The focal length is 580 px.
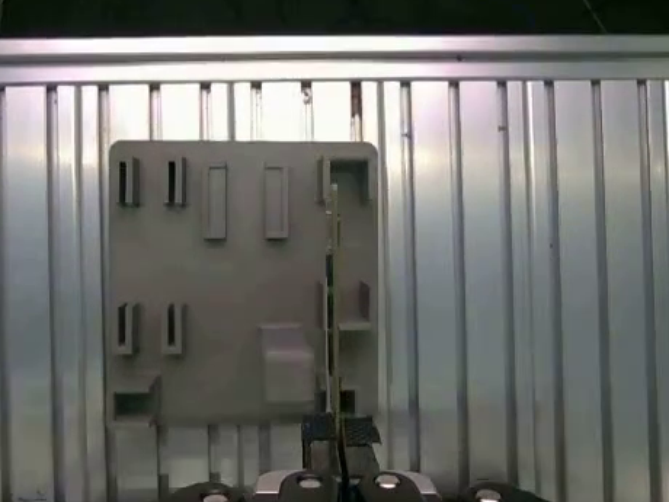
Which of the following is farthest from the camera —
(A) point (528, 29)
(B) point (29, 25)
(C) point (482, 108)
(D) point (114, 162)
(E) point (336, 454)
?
(A) point (528, 29)

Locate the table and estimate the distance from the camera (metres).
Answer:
(563, 301), 0.478 metres

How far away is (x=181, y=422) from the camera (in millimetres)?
443

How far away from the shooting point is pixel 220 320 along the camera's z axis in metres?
0.44

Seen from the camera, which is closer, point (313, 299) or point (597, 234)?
point (313, 299)

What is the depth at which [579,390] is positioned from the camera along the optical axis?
18.94 inches

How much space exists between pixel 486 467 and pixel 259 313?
22.0 centimetres

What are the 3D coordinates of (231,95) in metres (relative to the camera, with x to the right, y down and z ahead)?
(-0.081, -0.124, 0.447)

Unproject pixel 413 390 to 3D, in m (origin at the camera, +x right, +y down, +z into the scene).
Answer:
(0.063, 0.111, 0.469)

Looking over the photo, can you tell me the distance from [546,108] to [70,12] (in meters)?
1.14

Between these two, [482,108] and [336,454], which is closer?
[336,454]

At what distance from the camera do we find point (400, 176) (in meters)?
0.46

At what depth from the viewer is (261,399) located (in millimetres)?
448

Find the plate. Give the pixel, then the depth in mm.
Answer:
[229, 288], 441 mm

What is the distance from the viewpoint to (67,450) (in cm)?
43.9

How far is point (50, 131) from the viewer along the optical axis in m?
0.43

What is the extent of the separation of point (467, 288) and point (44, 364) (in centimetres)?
33.7

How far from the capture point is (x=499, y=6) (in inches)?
52.05
